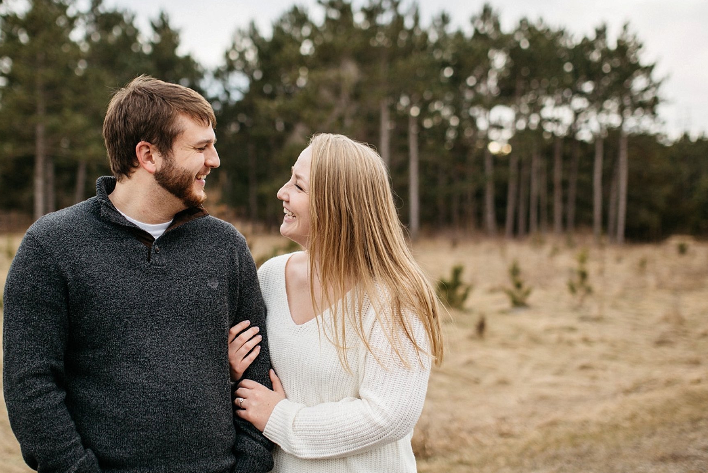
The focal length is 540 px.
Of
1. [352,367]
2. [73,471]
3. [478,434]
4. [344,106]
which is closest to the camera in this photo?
[73,471]

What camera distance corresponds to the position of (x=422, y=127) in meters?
28.5

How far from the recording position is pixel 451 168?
3066 centimetres

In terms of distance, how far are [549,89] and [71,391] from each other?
1086 inches

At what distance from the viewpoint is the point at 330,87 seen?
66.7 feet

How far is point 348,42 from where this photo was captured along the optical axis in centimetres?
1911

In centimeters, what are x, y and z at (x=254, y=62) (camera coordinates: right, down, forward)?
(-499, -865, 2658)

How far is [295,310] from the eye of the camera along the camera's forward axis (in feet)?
5.92

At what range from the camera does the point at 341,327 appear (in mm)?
1642

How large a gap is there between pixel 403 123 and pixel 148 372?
26.7 meters

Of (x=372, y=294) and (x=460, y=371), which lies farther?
(x=460, y=371)

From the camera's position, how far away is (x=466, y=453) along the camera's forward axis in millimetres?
4396

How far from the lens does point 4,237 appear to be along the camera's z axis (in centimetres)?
2058

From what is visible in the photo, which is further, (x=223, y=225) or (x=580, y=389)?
(x=580, y=389)

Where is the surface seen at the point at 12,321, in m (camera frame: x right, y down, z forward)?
(-0.90, 0.23, 1.38)

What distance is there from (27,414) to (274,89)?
86.7 feet

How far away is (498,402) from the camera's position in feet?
18.9

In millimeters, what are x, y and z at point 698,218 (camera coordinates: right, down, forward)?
(17167, -922, 28819)

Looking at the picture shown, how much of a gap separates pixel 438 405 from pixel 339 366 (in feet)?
13.8

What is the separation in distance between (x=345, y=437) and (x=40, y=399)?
0.83 m

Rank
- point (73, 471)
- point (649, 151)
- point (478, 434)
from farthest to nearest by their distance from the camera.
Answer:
point (649, 151) → point (478, 434) → point (73, 471)

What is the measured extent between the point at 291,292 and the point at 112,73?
2553 centimetres

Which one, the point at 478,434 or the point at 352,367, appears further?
the point at 478,434
